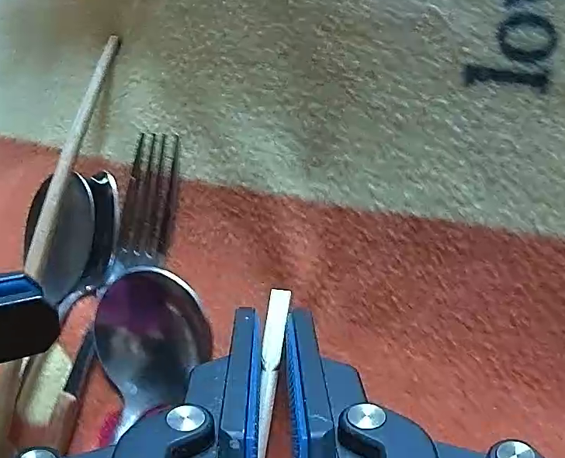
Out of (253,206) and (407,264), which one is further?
(253,206)

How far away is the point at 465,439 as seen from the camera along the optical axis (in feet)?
0.362

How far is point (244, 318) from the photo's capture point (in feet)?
0.386

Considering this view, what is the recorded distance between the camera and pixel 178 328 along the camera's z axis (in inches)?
5.54

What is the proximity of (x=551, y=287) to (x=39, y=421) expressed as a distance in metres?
0.166

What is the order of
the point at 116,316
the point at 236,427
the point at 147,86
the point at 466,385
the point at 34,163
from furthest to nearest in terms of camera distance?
the point at 34,163, the point at 147,86, the point at 116,316, the point at 466,385, the point at 236,427

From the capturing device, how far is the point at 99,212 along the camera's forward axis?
161 mm

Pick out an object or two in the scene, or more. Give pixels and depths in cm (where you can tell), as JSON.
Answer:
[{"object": "checked blanket", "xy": [375, 87], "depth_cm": 13.5}, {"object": "pale chopstick", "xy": [278, 320]}]

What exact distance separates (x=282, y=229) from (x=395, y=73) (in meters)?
0.058

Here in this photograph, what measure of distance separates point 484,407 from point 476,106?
0.082 m

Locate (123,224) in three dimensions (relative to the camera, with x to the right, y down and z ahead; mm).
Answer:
(-56, -1, 163)

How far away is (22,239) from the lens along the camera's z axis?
18.0 cm

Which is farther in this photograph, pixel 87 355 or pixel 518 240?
pixel 87 355

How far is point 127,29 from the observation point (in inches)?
6.91

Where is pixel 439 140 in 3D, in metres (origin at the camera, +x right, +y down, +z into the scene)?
(0.044, -0.024, 0.128)

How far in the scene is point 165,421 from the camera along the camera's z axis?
79 mm

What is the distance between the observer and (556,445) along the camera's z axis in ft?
0.337

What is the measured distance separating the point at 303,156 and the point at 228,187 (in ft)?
0.088
